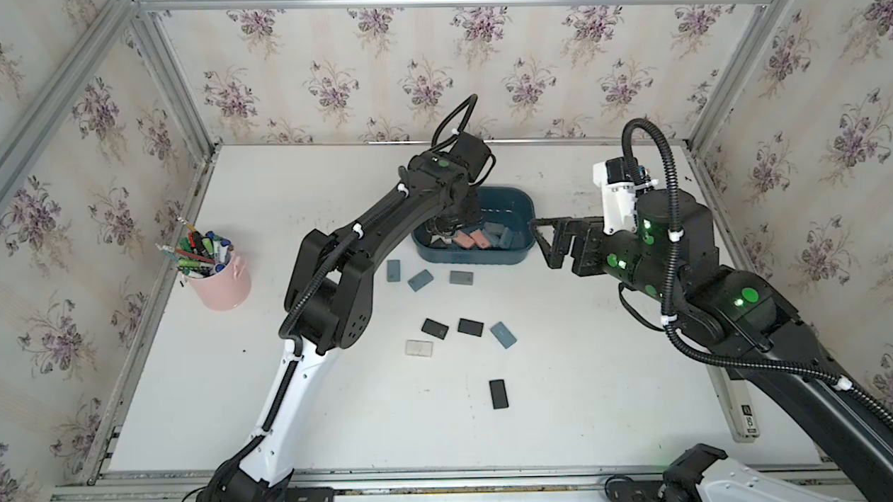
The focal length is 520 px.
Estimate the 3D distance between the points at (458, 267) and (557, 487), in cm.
39.9
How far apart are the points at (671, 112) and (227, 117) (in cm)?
103.1
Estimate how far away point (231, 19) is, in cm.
101.2
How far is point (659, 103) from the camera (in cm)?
119.1
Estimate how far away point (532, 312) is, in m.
0.93
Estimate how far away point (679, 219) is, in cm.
49.3
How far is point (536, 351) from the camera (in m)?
0.90
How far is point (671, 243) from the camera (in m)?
0.49
